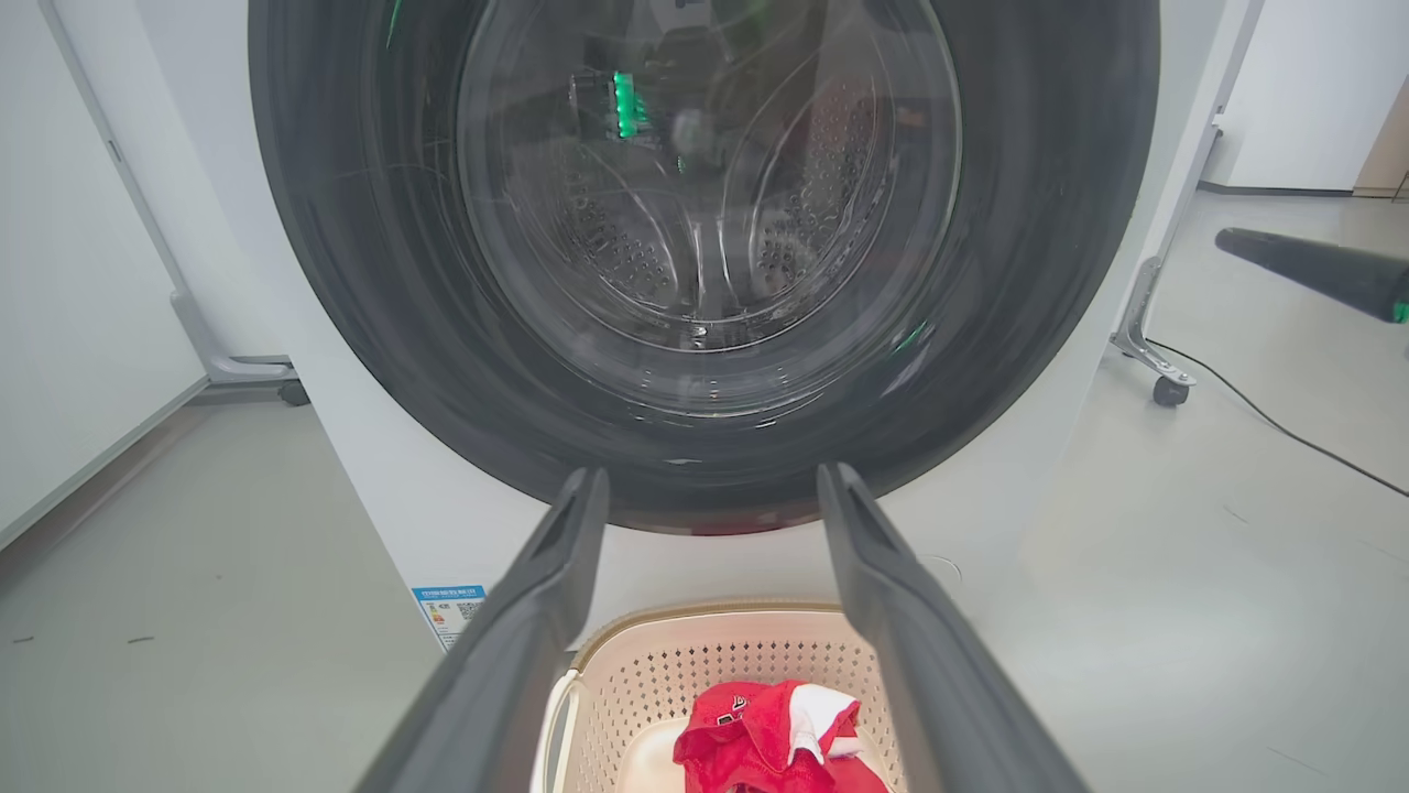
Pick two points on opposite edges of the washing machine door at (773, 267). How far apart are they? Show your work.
Physical size: about 44.8 cm
Edges: (301, 267), (1106, 267)
Apparent size = 1106 - 301 = 805 px
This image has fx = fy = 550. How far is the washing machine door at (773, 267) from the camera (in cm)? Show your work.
Depth = focal length * physical size / apparent size = 550 * 44.8 / 805 = 30.6 cm
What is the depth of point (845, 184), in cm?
34.7
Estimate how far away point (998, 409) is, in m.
0.346
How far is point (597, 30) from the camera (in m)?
0.300
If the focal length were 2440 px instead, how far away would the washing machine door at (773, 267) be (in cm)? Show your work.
Depth = focal length * physical size / apparent size = 2440 * 44.8 / 805 = 135.8 cm
